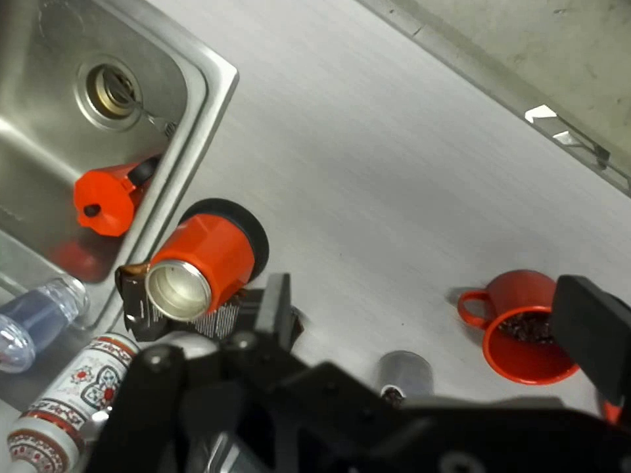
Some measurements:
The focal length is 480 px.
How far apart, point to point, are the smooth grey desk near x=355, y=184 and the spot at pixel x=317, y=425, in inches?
17.1
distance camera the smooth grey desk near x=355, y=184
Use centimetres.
51.1
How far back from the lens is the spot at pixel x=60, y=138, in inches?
33.4
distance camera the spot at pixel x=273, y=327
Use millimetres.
125
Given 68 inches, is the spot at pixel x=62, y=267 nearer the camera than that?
Yes
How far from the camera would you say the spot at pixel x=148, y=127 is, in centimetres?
79.8
